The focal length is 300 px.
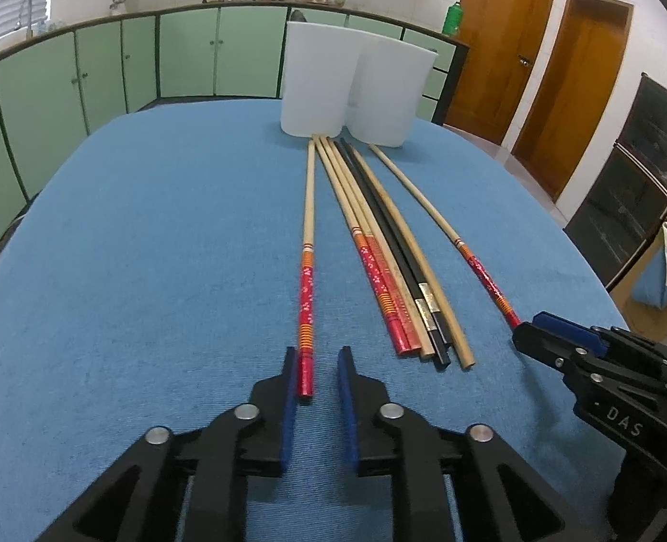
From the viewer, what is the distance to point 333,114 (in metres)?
0.263

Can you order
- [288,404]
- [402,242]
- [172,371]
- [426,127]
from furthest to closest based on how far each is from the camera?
[426,127], [402,242], [172,371], [288,404]

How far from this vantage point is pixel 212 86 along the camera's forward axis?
1.636 m

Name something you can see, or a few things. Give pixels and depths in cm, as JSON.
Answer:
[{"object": "white twin-cup holder", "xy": [350, 92], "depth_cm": 25.5}, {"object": "blue-covered counter", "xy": [135, 265], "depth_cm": 13.8}, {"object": "single red-ended chopstick", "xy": [306, 283], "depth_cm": 15.0}]

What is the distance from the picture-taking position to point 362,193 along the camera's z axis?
0.218m

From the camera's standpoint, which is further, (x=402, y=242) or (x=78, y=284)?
(x=402, y=242)

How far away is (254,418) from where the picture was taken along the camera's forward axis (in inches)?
2.84

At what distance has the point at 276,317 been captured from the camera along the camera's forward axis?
136 mm

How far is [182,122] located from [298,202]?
0.667ft

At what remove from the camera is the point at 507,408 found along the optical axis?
0.407ft

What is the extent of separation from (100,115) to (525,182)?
2849 mm

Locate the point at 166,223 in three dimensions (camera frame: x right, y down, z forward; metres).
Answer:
(-0.106, -0.031, 0.163)

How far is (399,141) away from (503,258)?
17.1 cm

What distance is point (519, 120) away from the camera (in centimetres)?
209.6

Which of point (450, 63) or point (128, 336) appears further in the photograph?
point (450, 63)

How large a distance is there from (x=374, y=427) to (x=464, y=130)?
2.918 meters

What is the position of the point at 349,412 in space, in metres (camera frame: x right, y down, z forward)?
(0.005, 0.044, 0.084)

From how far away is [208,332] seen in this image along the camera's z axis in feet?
0.405
